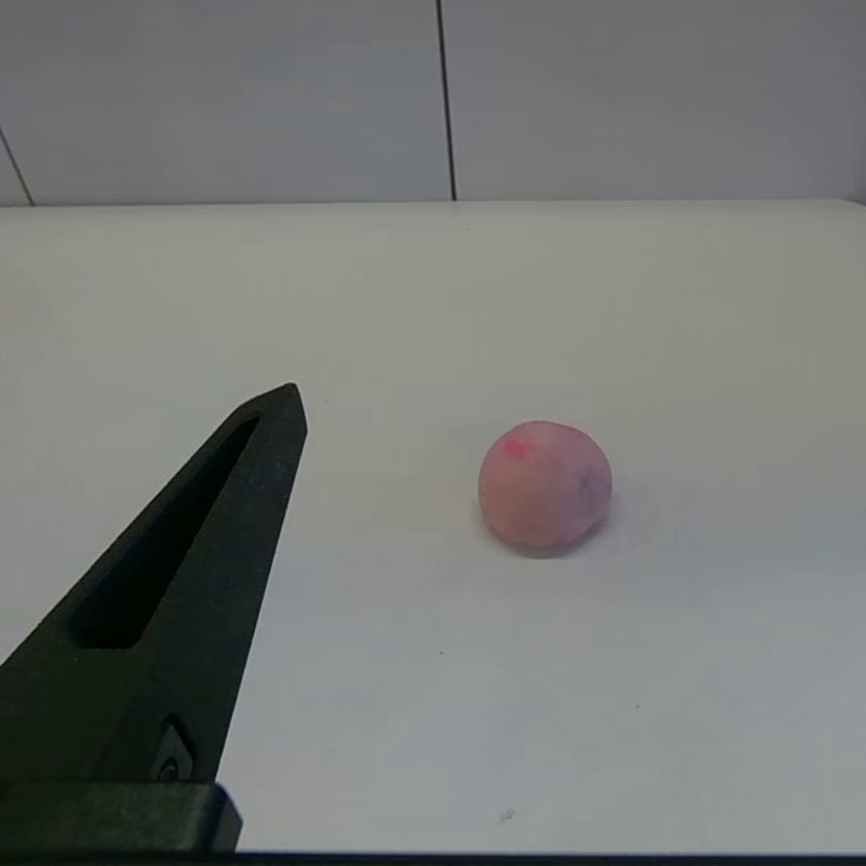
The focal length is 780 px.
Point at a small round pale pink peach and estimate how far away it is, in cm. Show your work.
Position in the image: (545, 482)
Opposite edges: (478, 488), (612, 488)
Size in the image = 612 − 478 = 134 px
Actual size ≈ 5.8 cm
Depth = focal length × actual size / size in the image = 780 × 5.8 / 134 = 33.8 cm
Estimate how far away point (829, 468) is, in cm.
38.6
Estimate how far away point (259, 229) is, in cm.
64.0
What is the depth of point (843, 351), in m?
0.473
